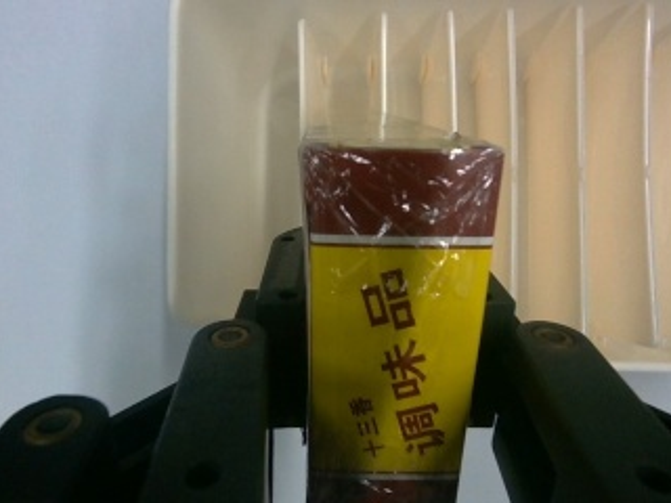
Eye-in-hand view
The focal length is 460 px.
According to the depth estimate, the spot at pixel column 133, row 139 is 9.5 in from the camera.
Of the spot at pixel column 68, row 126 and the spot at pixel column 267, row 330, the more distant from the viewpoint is the spot at pixel column 68, row 126.
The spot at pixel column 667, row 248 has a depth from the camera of 8.3 in.
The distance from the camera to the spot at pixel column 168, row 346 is 9.4 in.
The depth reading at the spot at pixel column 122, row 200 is 9.5 in.
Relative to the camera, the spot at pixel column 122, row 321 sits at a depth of 9.5 in.
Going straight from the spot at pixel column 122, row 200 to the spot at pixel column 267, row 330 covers 7.7 in.
